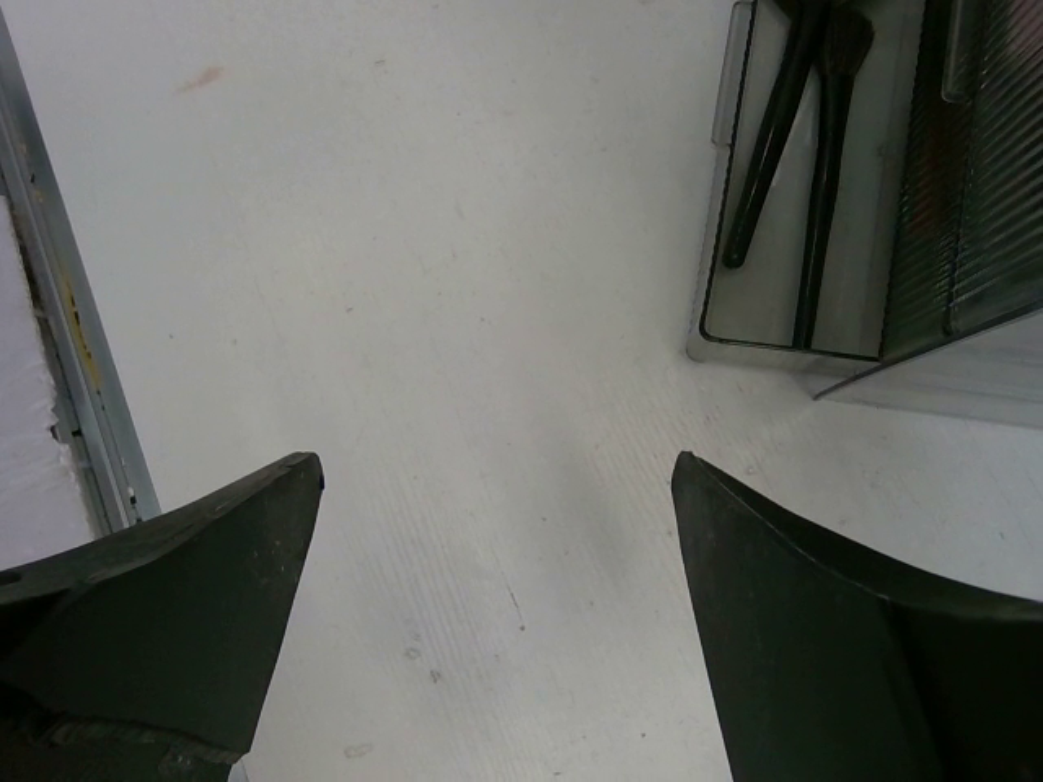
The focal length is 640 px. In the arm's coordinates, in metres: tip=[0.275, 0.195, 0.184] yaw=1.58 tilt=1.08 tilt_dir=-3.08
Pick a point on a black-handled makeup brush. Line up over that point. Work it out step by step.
Black-handled makeup brush: pixel (849, 33)
Going straight down, the gripper lands at: (541, 498)
Gap right in the picture ≈ 0.156 m
Gap up in the picture ≈ 0.229 m
Picture right, in the arm's axes = (cos(yaw), sin(yaw)) = (cos(1.58), sin(1.58)) = (-0.009, 1.000)
Picture up, in the arm's axes = (-sin(yaw), cos(yaw)) = (-1.000, -0.009)
Move = gap right * picture right + gap up * picture up = 0.156 * (-0.009, 1.000) + 0.229 * (-1.000, -0.009) = (-0.230, 0.154) m
New position = tip + move = (0.275, 0.195) + (-0.230, 0.154) = (0.045, 0.349) m
Distance to move = sqrt((-0.230)^2 + 0.154^2) = 0.277 m
Already lined up (within 0.02 m)? 0.277 >= 0.02, so no
